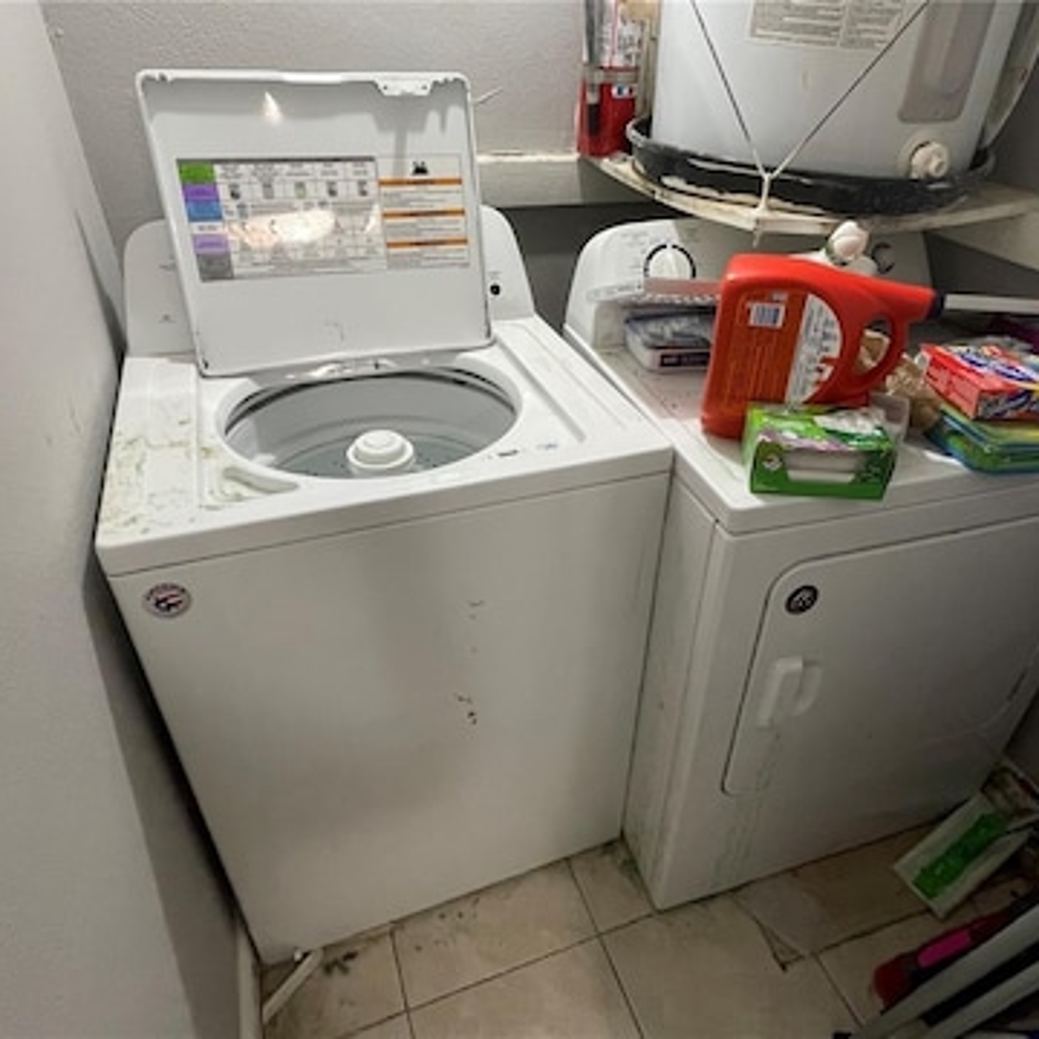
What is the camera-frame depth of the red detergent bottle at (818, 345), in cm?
98.4
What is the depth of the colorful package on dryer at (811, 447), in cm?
92.8
